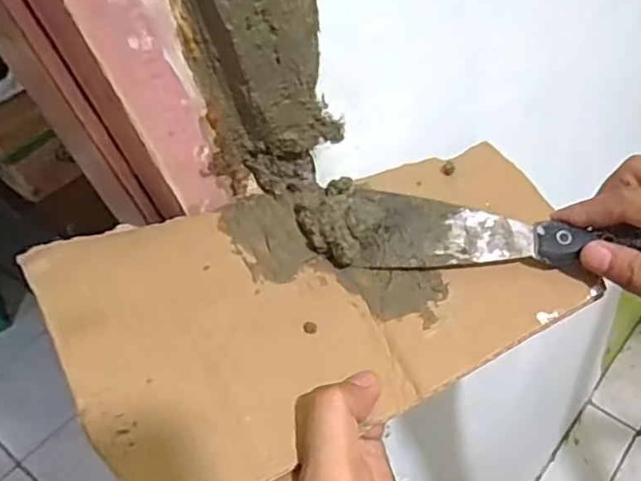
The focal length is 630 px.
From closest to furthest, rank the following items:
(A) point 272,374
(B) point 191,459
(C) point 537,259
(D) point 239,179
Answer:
(B) point 191,459
(A) point 272,374
(C) point 537,259
(D) point 239,179

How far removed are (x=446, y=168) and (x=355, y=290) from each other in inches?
4.25

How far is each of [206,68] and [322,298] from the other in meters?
0.124

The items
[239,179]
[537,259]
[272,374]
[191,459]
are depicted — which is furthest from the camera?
[239,179]

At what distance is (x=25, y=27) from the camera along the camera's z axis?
304 millimetres

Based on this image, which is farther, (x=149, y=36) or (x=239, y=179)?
(x=239, y=179)

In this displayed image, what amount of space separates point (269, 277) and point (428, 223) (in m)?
0.090

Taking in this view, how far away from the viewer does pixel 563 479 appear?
1383 millimetres

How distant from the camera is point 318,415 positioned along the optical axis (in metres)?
0.268

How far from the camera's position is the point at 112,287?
30.8 centimetres

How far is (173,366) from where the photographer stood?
11.51 inches

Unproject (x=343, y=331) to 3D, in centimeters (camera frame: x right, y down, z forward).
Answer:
(1.3, 4.5, 31.7)

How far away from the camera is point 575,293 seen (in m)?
0.324

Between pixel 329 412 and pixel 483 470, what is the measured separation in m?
1.253

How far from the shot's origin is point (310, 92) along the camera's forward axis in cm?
34.1

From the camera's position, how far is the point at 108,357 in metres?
0.288

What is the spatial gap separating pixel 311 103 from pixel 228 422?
0.165m

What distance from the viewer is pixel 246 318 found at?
313mm

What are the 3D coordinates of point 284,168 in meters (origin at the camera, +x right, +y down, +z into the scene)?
(-0.018, -0.041, 0.372)

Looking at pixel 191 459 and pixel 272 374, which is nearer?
pixel 191 459

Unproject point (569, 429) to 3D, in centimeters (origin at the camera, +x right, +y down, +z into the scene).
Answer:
(60.2, 46.7, 143.7)

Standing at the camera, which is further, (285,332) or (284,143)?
(284,143)

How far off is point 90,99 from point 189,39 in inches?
2.40
